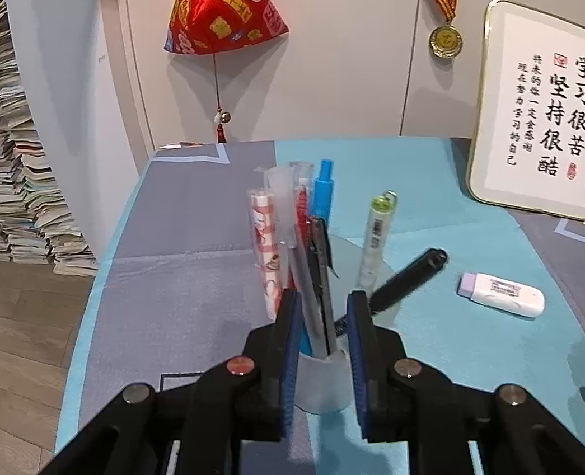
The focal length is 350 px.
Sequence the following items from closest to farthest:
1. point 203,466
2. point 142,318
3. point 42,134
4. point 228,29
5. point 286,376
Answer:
1. point 203,466
2. point 286,376
3. point 142,318
4. point 228,29
5. point 42,134

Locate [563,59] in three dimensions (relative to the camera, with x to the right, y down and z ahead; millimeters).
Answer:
(305, -201, 260)

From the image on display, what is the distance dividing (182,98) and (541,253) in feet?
2.07

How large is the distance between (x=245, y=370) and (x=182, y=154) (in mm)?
398

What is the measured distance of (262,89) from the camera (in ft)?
1.95

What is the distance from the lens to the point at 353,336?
0.336 feet

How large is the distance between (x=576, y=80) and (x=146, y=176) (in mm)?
536

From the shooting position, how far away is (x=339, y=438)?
19.1 cm

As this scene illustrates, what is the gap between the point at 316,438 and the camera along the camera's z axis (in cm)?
19.2

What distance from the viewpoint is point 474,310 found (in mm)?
251

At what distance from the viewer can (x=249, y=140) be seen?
67.0 centimetres

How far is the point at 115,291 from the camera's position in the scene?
27.5 cm

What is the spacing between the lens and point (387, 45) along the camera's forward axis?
52.9 centimetres

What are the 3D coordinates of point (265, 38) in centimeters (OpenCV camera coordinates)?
(-5.0, -31.9, 48.8)

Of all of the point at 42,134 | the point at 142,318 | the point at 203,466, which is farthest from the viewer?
the point at 42,134

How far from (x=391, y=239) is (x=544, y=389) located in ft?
0.64

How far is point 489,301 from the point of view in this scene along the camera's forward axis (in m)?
0.24

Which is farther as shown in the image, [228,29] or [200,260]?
[228,29]

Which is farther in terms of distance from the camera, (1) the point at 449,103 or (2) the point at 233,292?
(1) the point at 449,103

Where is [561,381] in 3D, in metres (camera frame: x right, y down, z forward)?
(0.206, 0.121, 0.192)

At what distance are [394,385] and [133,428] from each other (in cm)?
6.2

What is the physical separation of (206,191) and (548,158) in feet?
1.29

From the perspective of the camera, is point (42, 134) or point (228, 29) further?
point (42, 134)
